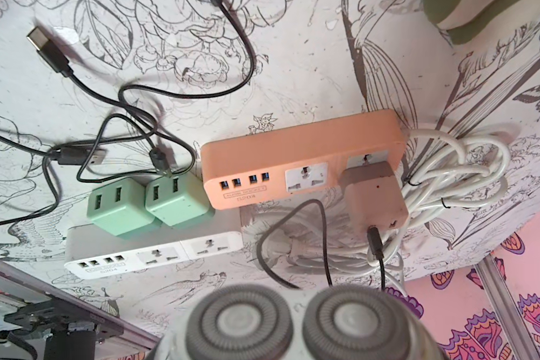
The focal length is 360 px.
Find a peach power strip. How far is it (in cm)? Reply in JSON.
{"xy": [271, 165], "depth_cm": 26.9}
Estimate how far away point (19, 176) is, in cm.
26.3
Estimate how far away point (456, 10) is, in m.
0.209
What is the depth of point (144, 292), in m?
0.503
